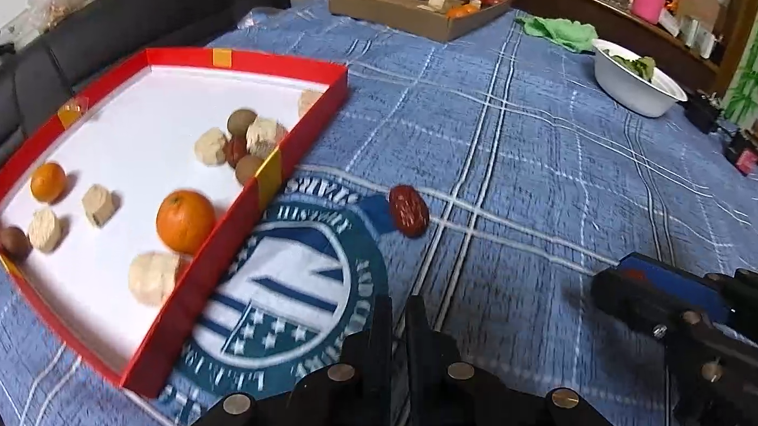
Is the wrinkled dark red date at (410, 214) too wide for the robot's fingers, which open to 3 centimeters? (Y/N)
N

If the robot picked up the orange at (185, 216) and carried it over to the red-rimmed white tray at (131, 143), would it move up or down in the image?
Up

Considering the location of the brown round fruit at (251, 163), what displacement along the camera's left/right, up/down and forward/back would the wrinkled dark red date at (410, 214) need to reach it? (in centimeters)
9.0 centimeters left, 3.0 centimeters up and 0.5 centimeters forward

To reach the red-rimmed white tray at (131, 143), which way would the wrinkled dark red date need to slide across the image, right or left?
Left

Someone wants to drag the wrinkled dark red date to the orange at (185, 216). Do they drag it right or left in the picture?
Left

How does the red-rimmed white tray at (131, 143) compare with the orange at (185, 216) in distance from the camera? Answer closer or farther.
Farther

